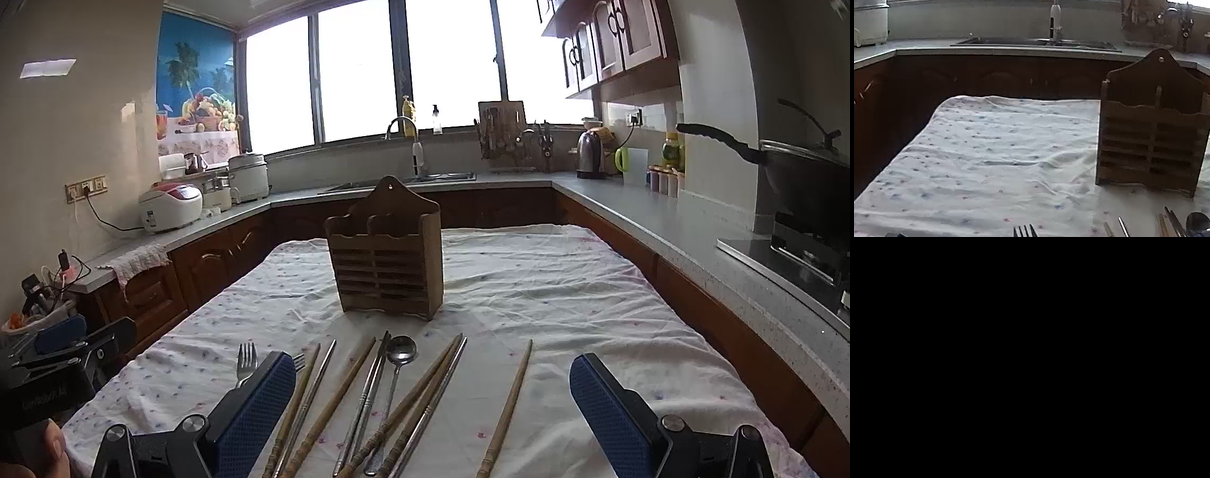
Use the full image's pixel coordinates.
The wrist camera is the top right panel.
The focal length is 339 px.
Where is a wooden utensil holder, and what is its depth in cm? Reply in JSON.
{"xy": [1155, 136], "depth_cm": 40.9}
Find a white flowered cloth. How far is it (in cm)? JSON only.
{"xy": [980, 178], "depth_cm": 44.1}
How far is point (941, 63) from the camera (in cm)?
145.1
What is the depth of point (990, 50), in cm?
142.3
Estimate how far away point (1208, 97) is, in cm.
38.3
